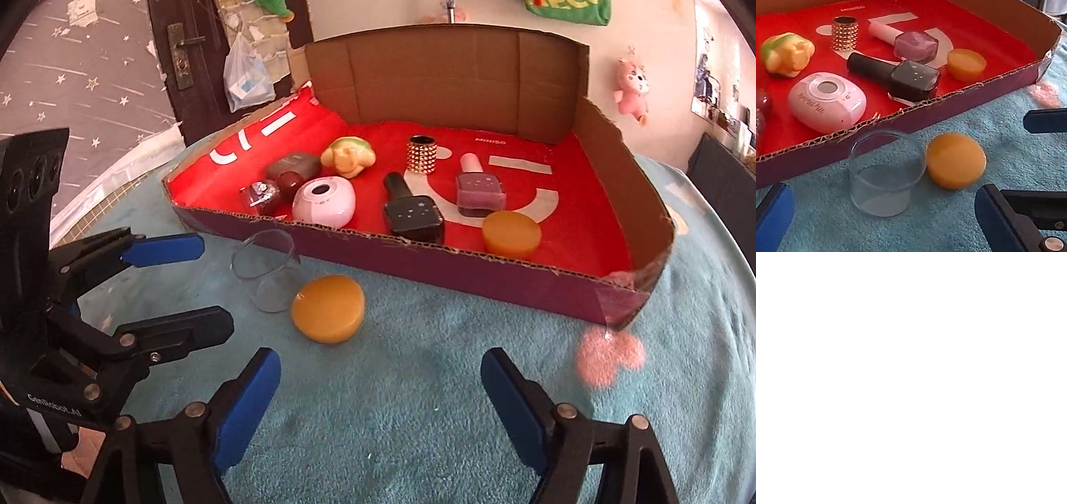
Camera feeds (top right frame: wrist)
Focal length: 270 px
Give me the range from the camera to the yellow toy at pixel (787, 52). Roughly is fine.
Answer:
Around 0.19 m.
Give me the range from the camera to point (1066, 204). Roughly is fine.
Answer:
Around 0.11 m.
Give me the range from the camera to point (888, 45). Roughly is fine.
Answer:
Around 0.27 m.
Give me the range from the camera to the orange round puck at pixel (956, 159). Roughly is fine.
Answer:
Around 0.16 m.
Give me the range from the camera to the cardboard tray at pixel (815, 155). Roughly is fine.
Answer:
Around 0.14 m.
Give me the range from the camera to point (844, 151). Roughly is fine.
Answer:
Around 0.15 m.
